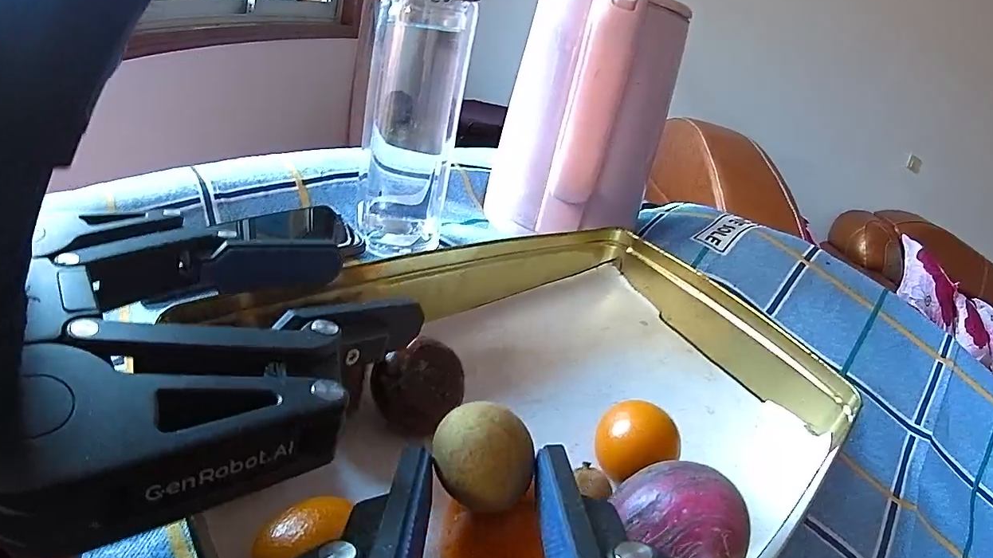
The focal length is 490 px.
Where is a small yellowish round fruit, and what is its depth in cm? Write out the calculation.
Position in the image: (484, 452)
Opposite edges: (483, 402), (483, 512)
Apparent size = 512 - 402 = 110 px
True size ≈ 2.8 cm
Depth = focal length × true size / apparent size = 490 × 2.8 / 110 = 12.5 cm
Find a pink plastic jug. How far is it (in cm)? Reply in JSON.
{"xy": [599, 67], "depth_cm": 25.7}
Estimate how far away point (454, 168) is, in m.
0.450
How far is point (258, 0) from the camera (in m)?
1.235
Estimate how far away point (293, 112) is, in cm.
158.8
